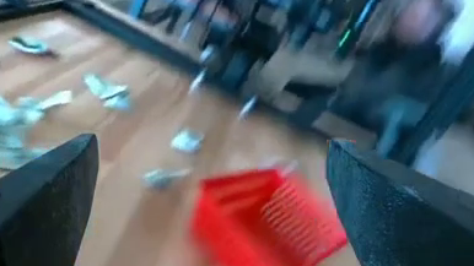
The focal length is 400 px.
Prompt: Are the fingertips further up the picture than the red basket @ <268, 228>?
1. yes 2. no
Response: 1

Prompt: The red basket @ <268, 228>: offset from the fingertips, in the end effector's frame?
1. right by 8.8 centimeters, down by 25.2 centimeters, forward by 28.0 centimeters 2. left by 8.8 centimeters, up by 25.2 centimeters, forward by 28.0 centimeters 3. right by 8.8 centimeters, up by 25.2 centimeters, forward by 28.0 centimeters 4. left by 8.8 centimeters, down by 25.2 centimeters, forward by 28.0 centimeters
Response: 1

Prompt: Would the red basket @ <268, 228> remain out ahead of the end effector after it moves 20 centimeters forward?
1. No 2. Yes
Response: 2

